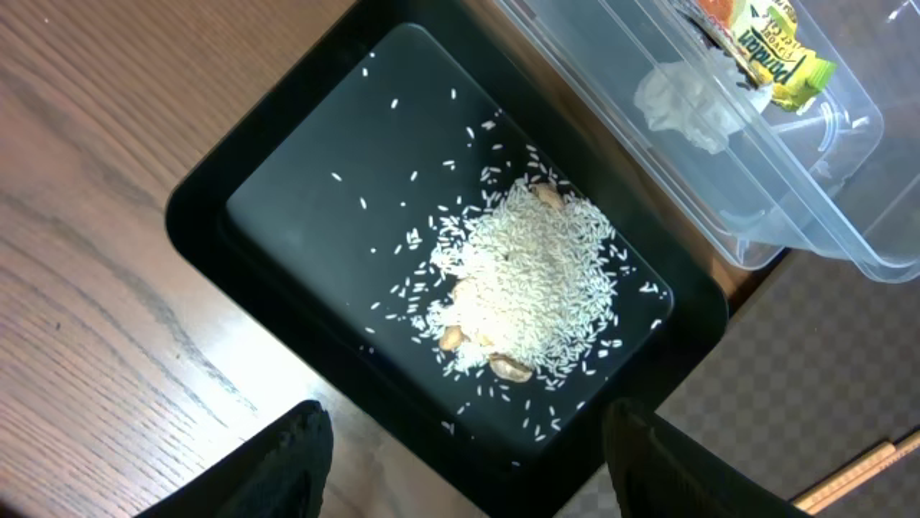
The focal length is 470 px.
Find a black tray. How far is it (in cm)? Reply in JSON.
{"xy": [273, 229], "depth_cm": 27.1}
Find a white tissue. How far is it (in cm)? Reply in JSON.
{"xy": [682, 105], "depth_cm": 24.2}
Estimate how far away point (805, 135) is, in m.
0.305
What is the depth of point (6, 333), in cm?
26.2
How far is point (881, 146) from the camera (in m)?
0.309
